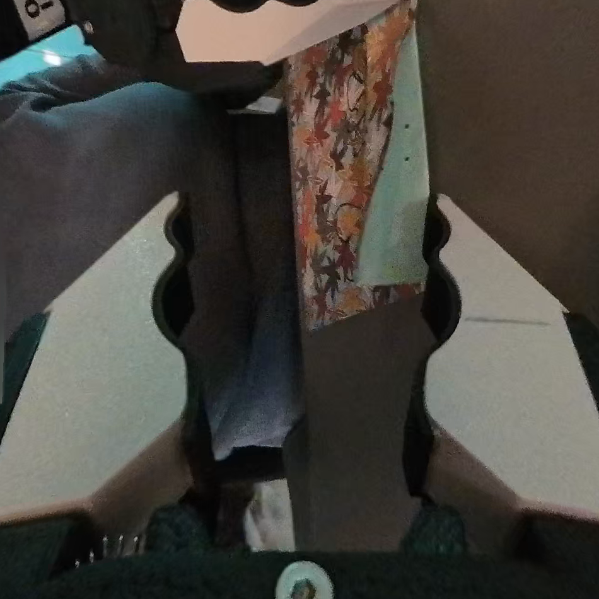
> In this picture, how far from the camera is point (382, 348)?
18 centimetres
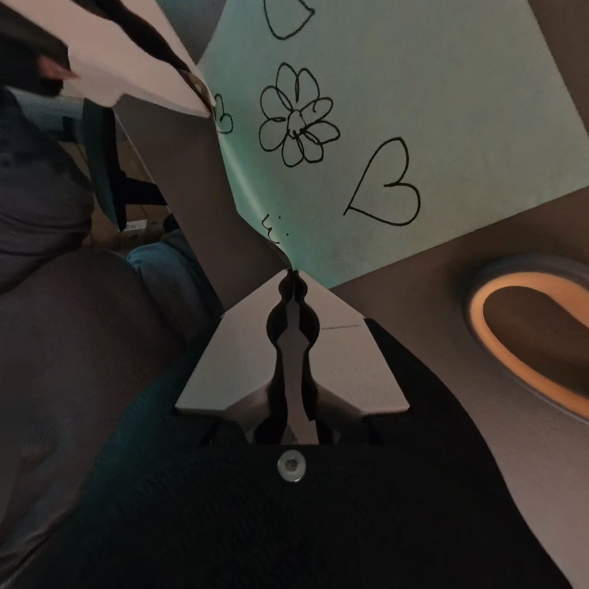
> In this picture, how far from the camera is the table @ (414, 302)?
11 centimetres
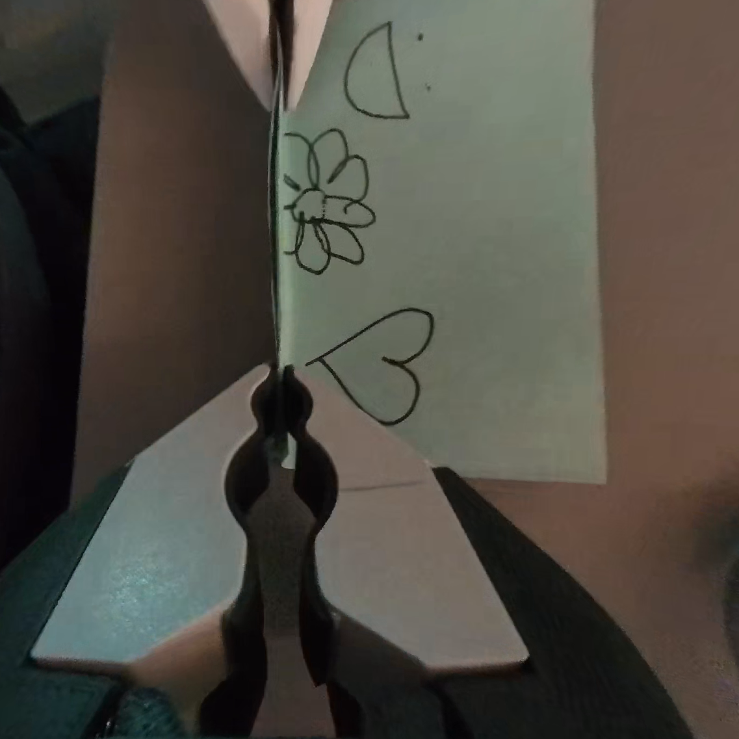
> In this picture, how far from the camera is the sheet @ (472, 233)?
16 centimetres
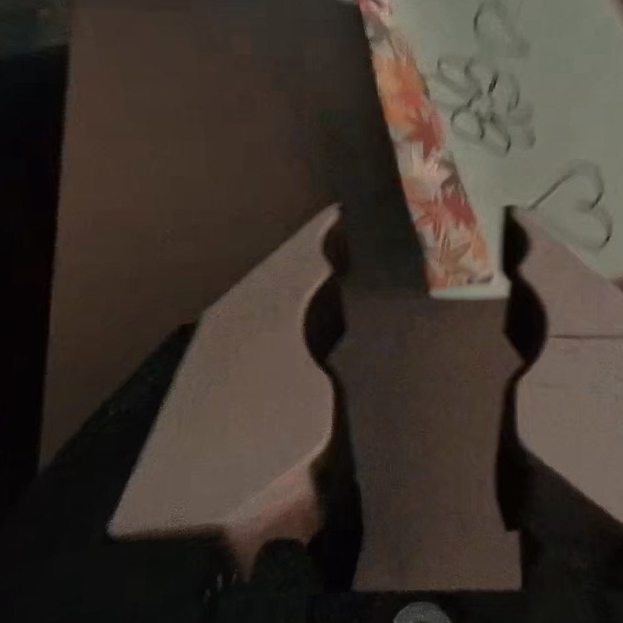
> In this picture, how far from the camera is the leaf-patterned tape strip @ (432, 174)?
17 centimetres
